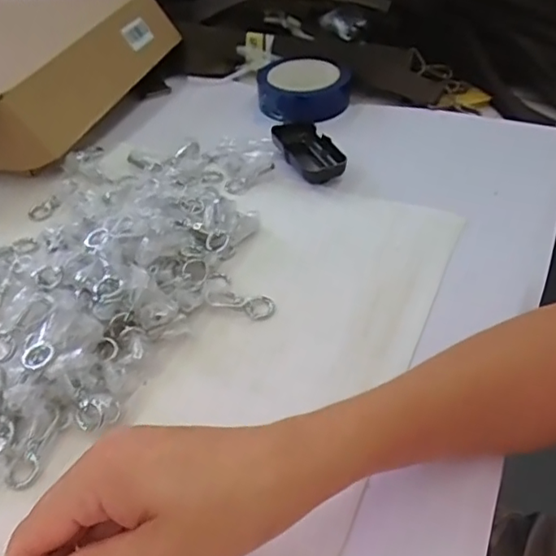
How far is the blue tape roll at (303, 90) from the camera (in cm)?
71.6
